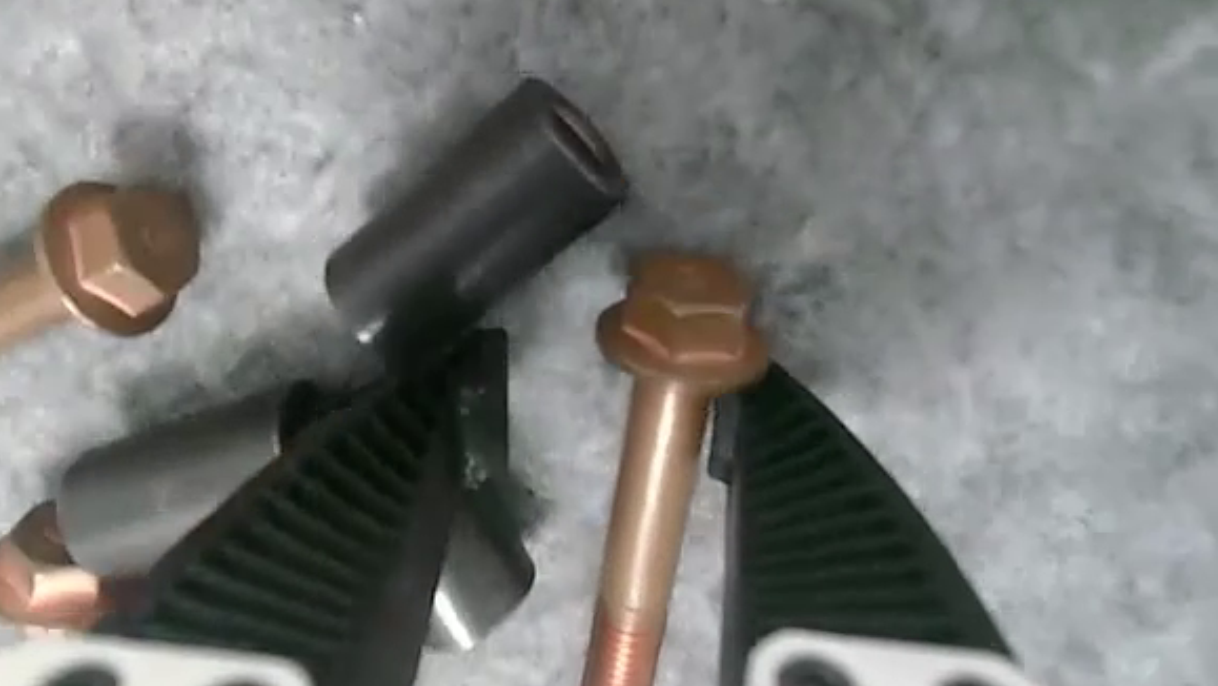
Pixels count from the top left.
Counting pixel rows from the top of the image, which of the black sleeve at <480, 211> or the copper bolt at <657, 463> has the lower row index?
the black sleeve

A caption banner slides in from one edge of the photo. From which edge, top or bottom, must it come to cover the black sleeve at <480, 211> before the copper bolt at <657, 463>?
top

